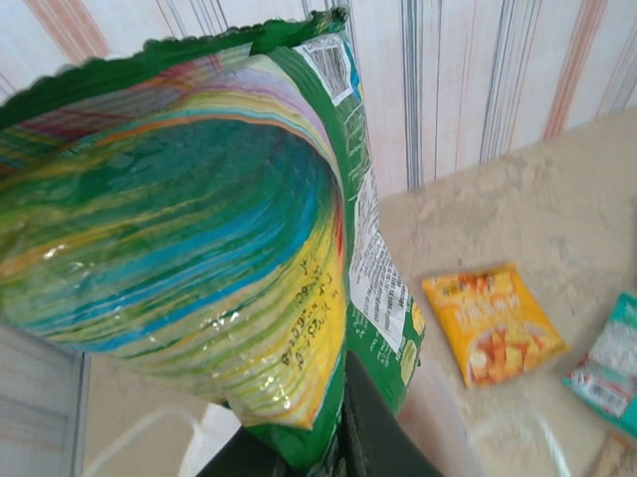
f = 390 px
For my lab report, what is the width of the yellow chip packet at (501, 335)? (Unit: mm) Best guess: 127mm.
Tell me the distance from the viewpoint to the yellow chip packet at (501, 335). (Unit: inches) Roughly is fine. 19in.
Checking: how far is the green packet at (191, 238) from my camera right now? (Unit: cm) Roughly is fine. Close to 5cm.
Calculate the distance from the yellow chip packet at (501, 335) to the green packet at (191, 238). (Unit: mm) Around 515mm, point to point.
